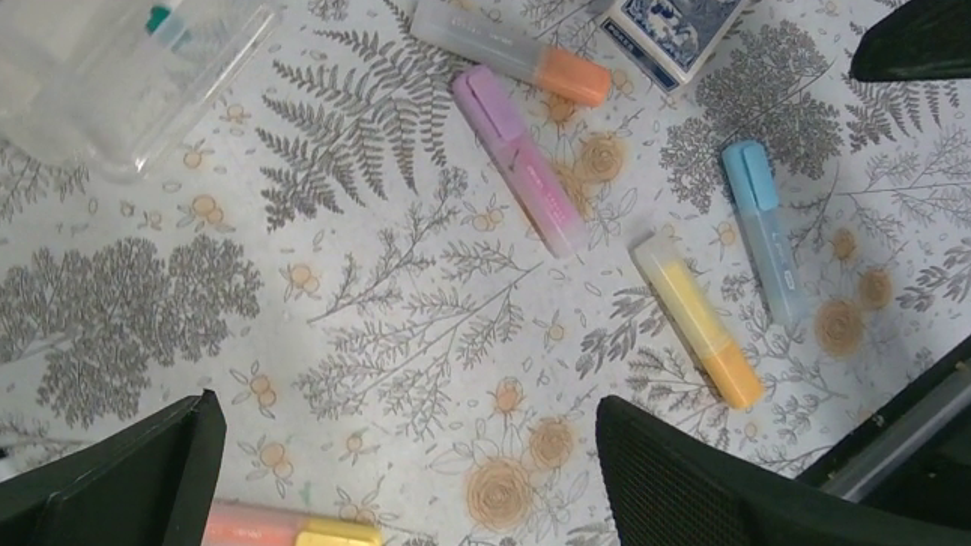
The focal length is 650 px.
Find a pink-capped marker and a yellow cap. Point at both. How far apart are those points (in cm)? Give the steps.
Pink-capped marker: pixel (489, 110), depth ≈ 35.3 cm
Yellow cap: pixel (338, 543), depth ≈ 32.5 cm
Difference across the image ≈ 24.0 cm
Depth difference = 35.3 − 32.5 = 2.8 cm
Straight-line distance = √(difference across the image² + depth difference²) = √(24.0² + 2.8²) = 24.2 cm
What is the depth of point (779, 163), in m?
0.421
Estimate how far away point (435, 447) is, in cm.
35.7
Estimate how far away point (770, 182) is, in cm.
39.6
